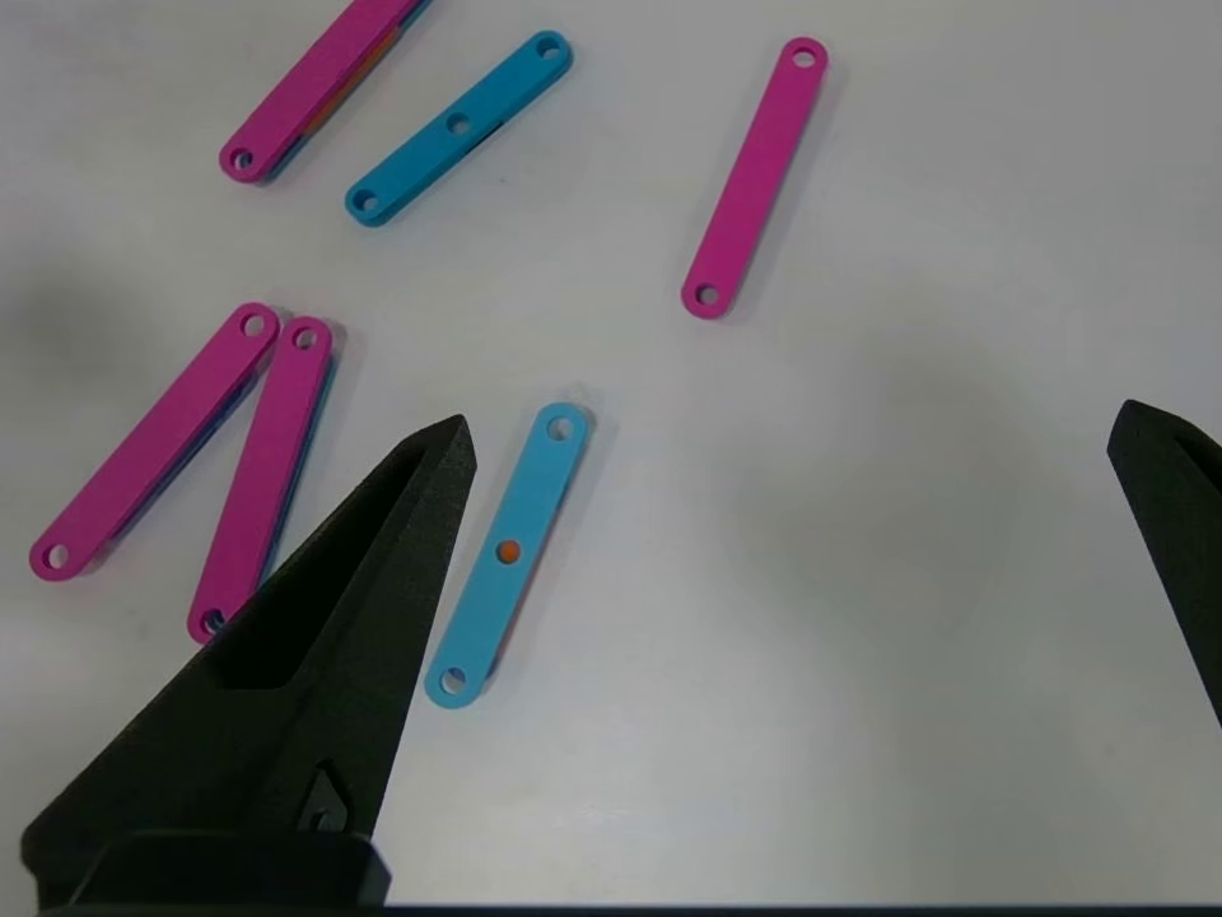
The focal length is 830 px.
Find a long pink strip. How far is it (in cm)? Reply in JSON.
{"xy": [267, 469], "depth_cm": 31.6}
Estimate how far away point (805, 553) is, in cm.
31.8
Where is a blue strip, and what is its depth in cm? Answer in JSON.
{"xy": [494, 590], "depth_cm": 30.6}
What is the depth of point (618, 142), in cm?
35.3
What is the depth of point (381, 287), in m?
0.34
